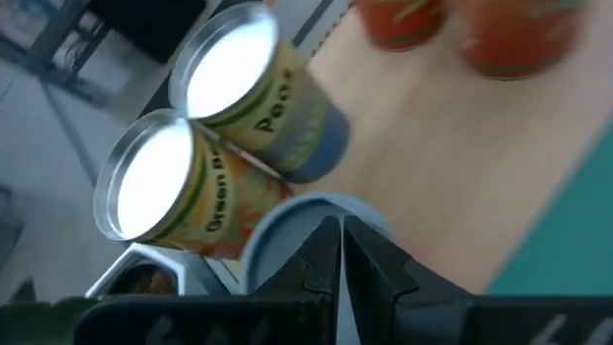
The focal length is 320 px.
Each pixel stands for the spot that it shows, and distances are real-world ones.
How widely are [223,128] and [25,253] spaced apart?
121.91 inches

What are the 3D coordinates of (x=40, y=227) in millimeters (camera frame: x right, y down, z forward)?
(-1991, 413, 2395)

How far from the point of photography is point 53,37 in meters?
2.198

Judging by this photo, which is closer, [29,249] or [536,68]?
[536,68]

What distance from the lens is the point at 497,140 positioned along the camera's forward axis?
17.7 cm

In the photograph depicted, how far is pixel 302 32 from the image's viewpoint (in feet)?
5.815

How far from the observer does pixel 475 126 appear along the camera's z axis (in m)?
0.186

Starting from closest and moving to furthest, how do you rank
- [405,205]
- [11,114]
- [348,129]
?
[405,205] → [348,129] → [11,114]

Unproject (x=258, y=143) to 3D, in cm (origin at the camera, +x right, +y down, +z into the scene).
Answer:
(-2.5, -1.6, 17.1)

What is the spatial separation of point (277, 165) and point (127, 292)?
21.0 cm

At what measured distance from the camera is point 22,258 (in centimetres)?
237.5

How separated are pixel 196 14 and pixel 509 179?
2.560 metres

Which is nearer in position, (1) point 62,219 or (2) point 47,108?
(1) point 62,219

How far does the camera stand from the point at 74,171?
2.428 metres

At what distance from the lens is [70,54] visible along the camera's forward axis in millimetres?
2578

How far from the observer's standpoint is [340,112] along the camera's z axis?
220 millimetres

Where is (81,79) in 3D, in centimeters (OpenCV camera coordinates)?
(-205.2, -85.0, 291.1)

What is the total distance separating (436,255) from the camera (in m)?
0.171

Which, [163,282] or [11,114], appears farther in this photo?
[11,114]

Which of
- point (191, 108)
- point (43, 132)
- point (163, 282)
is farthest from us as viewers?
point (43, 132)

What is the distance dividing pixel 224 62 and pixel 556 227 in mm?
185

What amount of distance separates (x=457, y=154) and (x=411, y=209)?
4.2 centimetres

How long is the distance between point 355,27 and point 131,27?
233.4 cm
